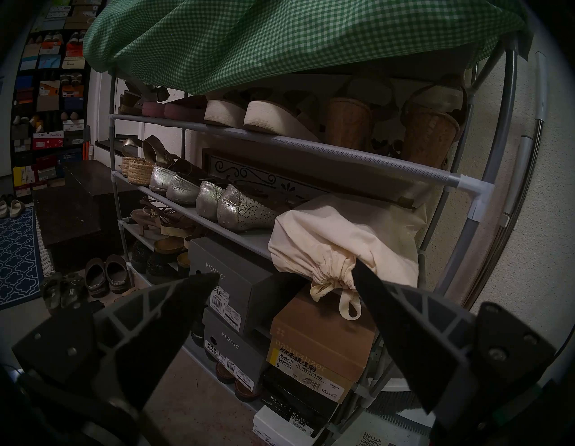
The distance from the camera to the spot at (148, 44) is 28.5 cm.
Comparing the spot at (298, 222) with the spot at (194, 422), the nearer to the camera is the spot at (298, 222).
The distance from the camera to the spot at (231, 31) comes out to 24.8 cm.
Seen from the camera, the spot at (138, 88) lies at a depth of 47.8 cm.
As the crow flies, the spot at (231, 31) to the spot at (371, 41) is 18.2 cm.
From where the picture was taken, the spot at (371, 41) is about 17.4 cm away.
